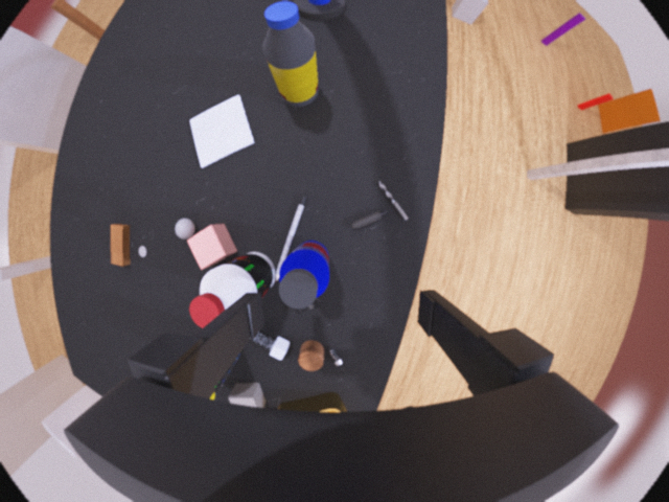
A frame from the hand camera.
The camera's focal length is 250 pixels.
Q1. Who is nearer to the camera, the bolt near column 275, row 345 or the bottle near column 231, row 286?
A1. the bottle

Q2. Who is nearer to the camera, the point at column 509, row 269 or the cylinder near column 310, row 356?
A2. the cylinder near column 310, row 356

Q3. Who is nearer to the camera, the point at column 491, row 64 or the point at column 395, row 303?
A3. the point at column 395, row 303

Q4. Who is nearer to the camera, the point at column 298, row 163 or the point at column 558, row 254?
A4. the point at column 298, row 163

